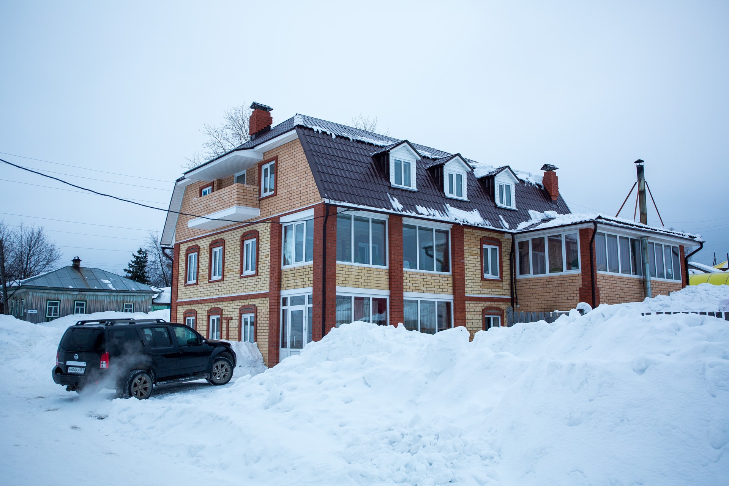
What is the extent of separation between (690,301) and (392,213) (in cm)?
1180

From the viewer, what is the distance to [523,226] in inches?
853

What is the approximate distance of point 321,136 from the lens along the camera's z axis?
58.1 ft

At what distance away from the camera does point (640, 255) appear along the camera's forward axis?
21.8m

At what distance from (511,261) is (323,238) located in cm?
914

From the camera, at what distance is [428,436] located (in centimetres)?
666

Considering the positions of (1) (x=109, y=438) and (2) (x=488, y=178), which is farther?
(2) (x=488, y=178)

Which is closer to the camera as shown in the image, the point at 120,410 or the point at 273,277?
the point at 120,410

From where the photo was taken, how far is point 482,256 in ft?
67.6

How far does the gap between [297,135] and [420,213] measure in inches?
192

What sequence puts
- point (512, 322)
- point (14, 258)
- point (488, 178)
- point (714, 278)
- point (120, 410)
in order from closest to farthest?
1. point (120, 410)
2. point (512, 322)
3. point (488, 178)
4. point (714, 278)
5. point (14, 258)

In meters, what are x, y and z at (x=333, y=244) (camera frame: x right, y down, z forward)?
(-0.93, 0.04, 16.17)

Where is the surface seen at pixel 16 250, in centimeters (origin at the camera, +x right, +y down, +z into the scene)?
(-3784, 85, 5769)

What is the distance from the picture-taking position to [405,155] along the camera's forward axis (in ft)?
62.1

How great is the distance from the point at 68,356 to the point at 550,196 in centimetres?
2154

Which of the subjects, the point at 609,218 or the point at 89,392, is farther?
the point at 609,218

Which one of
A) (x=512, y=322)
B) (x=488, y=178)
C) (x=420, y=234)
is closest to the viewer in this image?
(x=512, y=322)

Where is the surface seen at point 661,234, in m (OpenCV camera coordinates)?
(12.29, -0.35, 21.94)

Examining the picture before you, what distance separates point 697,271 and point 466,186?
21200mm

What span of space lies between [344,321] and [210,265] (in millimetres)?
8129

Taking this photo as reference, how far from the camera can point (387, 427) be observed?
7.02 m

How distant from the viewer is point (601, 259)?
19844mm

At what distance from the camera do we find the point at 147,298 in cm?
4275
